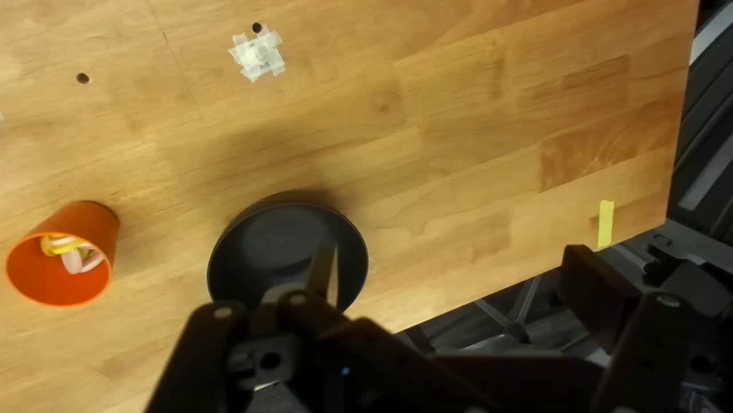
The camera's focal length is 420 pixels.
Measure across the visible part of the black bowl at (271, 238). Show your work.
Actual size ≈ 15.8 cm
Opposite edges: (213, 249), (366, 252)
Apparent size = √((366 − 213)² + (252 − 249)²) = 153 px
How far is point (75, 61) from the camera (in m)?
0.366
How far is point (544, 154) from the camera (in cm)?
54.6
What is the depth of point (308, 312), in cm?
11.0
